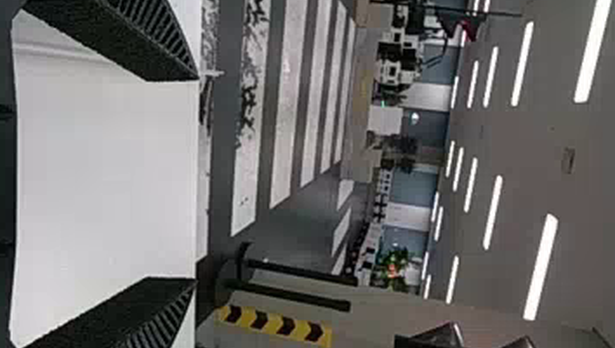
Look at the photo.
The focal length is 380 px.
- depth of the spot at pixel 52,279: 0.414 meters
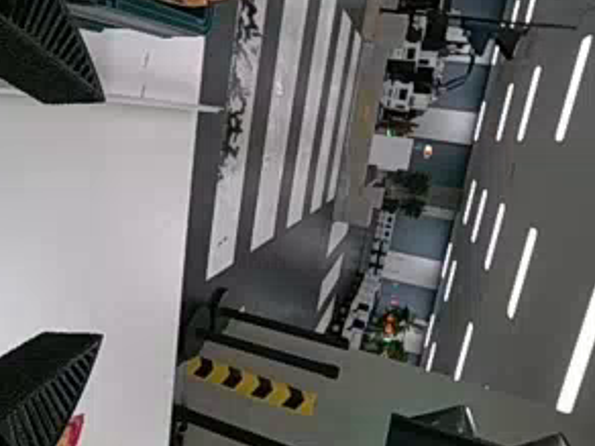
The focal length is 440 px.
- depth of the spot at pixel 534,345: 5.129 meters
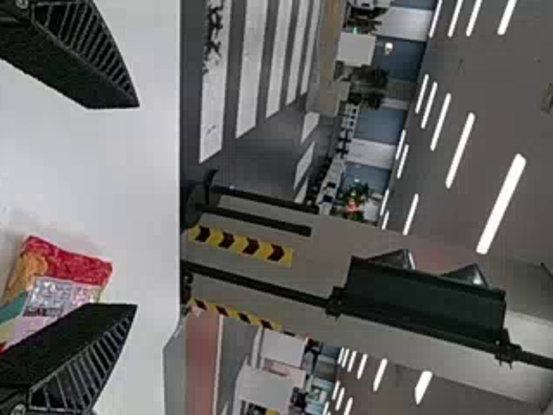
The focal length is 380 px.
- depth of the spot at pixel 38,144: 0.412 meters
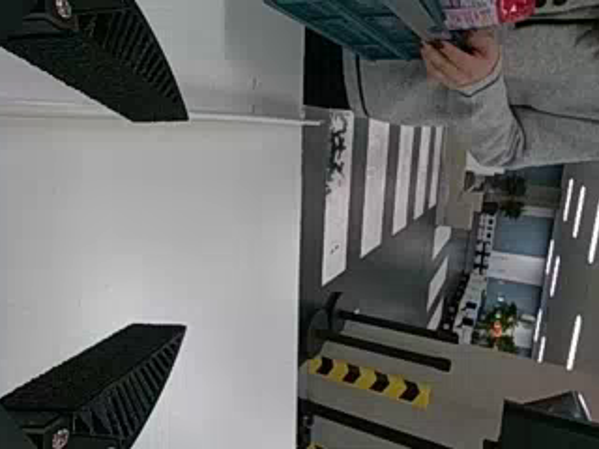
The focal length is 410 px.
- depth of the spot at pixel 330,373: 2.623 meters
